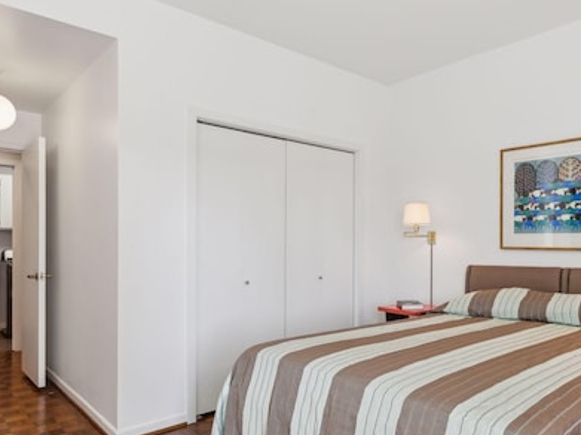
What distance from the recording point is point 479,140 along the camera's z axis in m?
3.59

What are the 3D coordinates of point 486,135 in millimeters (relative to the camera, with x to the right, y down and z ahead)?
(1514, -632, 3533)

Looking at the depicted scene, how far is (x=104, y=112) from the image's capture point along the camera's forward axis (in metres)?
3.17

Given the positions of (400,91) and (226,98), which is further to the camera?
(400,91)

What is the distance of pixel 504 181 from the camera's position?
3363 mm

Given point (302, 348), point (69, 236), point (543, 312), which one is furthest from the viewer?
point (69, 236)

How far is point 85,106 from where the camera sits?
3508 millimetres

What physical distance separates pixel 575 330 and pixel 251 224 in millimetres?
2239

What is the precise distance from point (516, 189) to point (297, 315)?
193 centimetres

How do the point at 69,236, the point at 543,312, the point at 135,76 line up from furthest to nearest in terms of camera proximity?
the point at 69,236 > the point at 135,76 > the point at 543,312

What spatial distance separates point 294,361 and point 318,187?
227 centimetres

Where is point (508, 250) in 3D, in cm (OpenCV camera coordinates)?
(161, 24, 330)

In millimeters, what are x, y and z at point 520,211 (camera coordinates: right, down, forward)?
(1662, -47, 3235)

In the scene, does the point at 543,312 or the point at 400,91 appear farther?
the point at 400,91

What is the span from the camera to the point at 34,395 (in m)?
3.76

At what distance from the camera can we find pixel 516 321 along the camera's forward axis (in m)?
2.65

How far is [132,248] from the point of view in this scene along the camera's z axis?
9.75 feet

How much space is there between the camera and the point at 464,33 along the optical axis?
10.9ft

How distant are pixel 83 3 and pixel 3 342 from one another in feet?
14.6

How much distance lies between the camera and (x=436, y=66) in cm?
391

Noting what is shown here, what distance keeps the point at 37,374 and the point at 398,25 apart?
369 cm

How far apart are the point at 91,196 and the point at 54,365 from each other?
5.35ft
